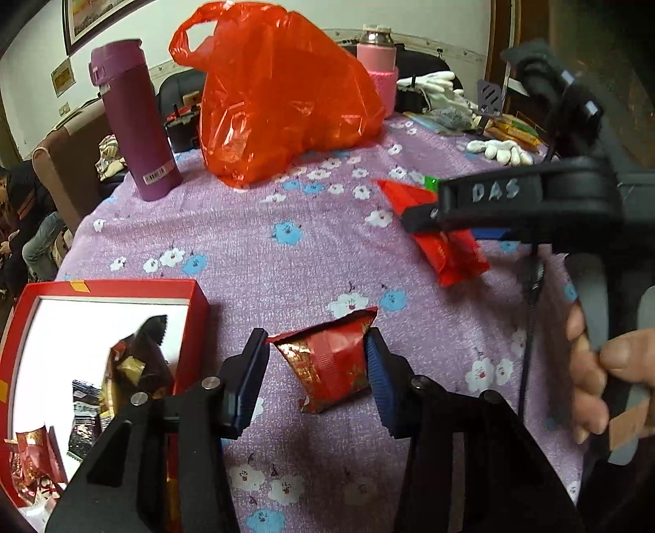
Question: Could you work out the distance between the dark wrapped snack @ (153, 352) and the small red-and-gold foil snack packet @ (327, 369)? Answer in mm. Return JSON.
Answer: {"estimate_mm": 82}

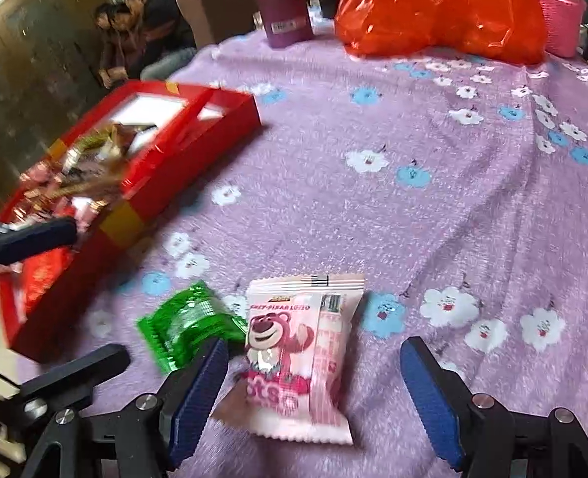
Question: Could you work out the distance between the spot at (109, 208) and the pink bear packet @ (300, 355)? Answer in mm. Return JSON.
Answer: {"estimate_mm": 147}

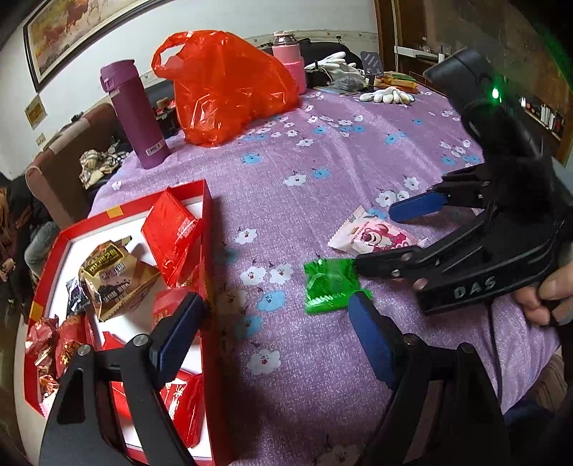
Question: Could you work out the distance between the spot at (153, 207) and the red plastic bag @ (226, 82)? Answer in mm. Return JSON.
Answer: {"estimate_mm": 252}

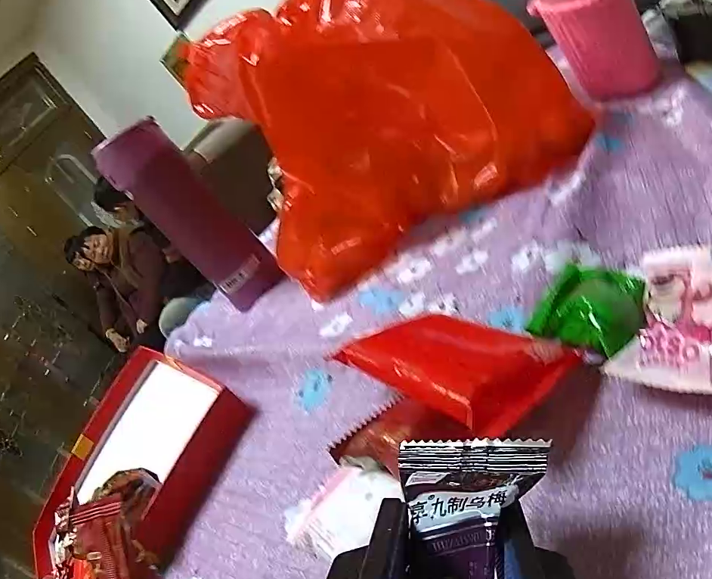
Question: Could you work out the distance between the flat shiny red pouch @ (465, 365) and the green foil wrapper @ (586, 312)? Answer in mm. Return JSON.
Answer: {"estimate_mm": 52}

